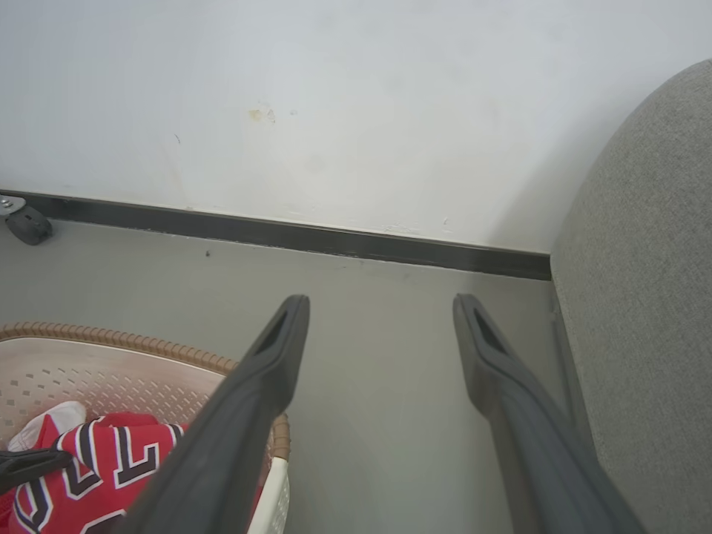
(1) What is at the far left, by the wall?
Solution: It is a dark caster wheel.
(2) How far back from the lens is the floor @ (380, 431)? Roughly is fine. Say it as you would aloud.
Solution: Three hundred sixty-one millimetres.
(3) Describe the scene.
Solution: Two dark gripper fingers reach over a plain grey floor that meets a white wall with a dark baseboard. A light basket with a tan woven rim holds red clothing with white and black lettering at the lower left. A rounded grey fabric-covered object fills the right side, and a caster wheel is visible at the far left.
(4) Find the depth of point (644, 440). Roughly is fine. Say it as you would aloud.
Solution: One hundred eighty-four millimetres.
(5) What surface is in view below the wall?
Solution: A plain grey floor
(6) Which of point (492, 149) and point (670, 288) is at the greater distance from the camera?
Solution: Point (492, 149).
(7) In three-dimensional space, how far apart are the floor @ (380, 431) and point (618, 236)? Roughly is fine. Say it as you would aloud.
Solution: Two hundred seventy-nine millimetres.
